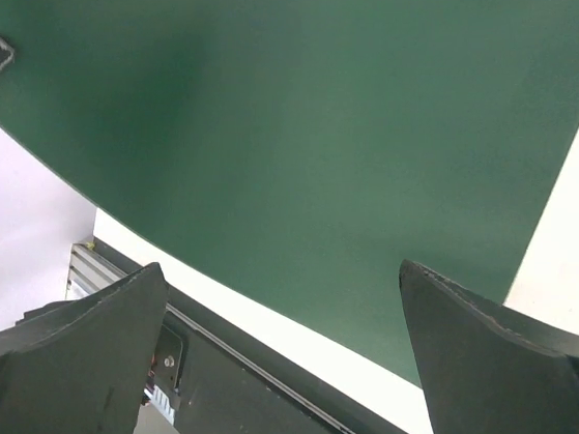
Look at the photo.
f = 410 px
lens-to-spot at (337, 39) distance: 33.6 cm
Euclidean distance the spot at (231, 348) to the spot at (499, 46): 37.6 cm
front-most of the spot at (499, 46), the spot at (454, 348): The spot at (454, 348)
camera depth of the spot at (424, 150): 30.2 cm
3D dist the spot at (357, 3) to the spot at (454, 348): 31.5 cm
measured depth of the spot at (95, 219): 71.1 cm
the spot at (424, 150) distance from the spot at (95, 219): 60.6 cm
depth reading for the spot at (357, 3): 33.6 cm
